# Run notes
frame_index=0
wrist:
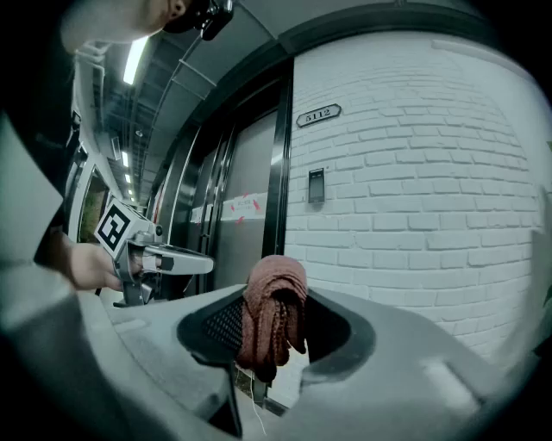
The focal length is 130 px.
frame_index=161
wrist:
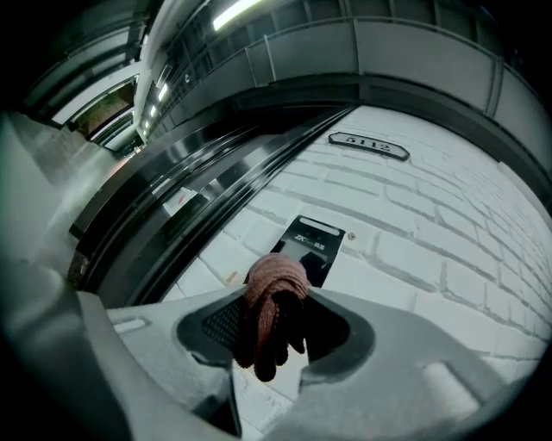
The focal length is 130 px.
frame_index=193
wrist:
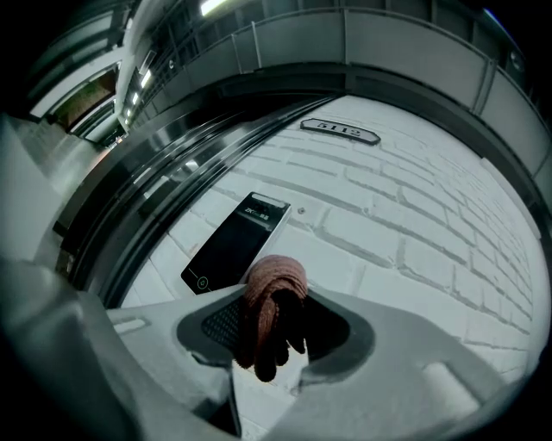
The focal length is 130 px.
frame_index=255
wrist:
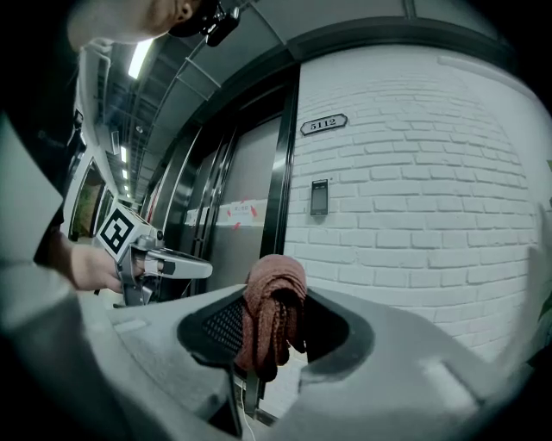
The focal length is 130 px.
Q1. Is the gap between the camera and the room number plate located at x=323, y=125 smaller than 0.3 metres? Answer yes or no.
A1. no

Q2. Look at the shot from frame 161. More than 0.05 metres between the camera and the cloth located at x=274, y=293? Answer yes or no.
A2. yes

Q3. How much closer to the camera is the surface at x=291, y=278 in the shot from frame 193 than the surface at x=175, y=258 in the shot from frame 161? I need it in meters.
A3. 0.099

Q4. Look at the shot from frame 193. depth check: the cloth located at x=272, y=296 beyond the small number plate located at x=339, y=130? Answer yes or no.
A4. no

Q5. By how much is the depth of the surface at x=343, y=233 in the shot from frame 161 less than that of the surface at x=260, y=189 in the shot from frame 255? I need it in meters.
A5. 0.834

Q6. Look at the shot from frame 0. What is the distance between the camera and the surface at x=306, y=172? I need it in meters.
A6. 0.592

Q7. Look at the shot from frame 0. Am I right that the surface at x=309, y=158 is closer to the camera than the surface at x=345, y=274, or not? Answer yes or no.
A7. no

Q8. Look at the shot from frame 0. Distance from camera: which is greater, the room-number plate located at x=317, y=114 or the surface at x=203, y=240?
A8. surface at x=203, y=240

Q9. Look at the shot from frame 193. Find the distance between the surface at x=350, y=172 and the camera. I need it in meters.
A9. 0.240

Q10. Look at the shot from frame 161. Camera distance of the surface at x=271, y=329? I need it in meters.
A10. 0.074

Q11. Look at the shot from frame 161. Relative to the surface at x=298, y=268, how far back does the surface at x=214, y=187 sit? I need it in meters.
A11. 0.159

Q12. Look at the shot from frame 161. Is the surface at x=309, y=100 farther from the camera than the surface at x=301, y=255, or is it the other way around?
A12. surface at x=309, y=100

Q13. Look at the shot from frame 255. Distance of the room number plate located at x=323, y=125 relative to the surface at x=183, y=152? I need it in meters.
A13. 2.518

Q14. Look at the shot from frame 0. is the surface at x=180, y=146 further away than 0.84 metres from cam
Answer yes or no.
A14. yes

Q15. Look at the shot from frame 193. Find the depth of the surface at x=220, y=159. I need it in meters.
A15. 0.266

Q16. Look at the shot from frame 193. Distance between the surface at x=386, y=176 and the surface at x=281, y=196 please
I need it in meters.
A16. 0.237

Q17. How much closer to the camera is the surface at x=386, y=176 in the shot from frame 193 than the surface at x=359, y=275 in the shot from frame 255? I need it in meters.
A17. 0.158

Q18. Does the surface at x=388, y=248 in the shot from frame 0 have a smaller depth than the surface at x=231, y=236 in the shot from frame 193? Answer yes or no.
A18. no

